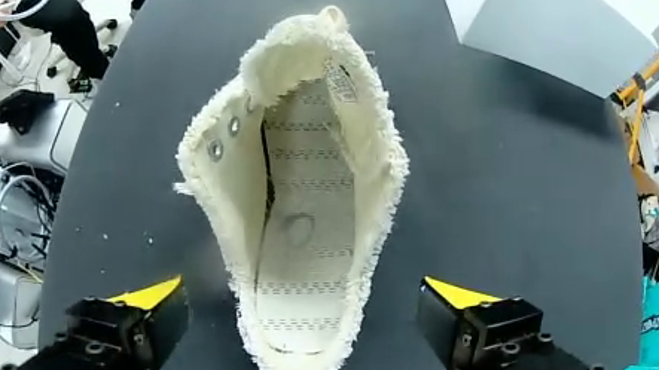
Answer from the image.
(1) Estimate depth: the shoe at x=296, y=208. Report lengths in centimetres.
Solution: approx. 21.4 centimetres
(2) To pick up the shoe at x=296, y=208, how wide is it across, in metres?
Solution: approx. 0.096 metres
